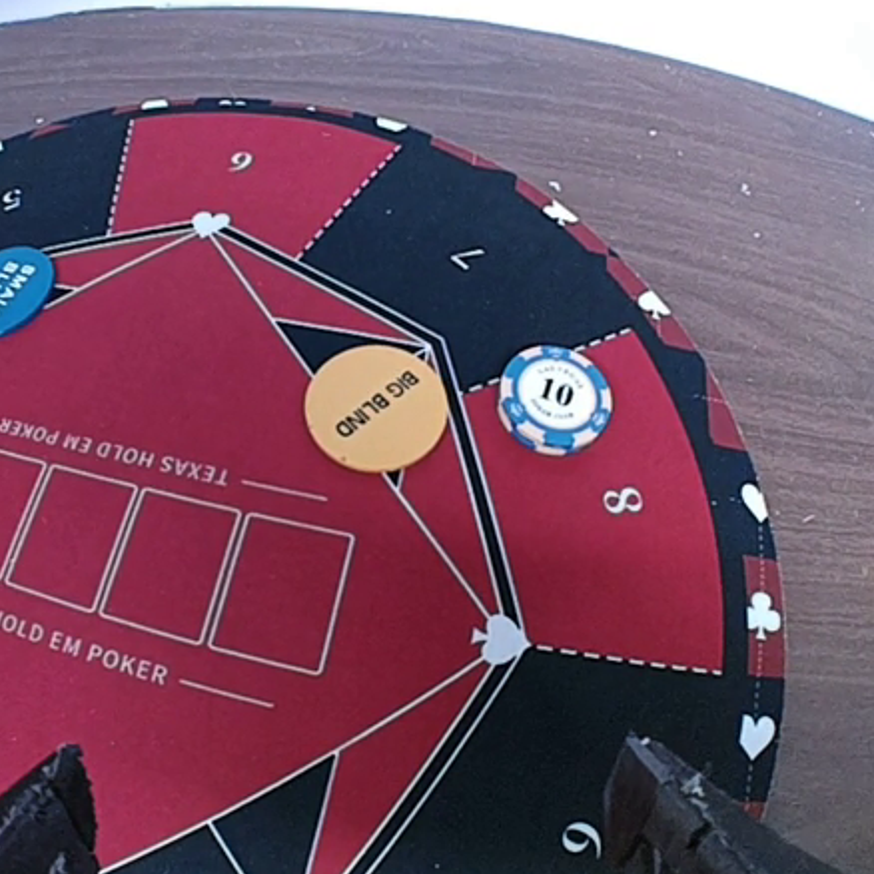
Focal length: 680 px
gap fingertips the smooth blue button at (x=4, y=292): 25.0 cm
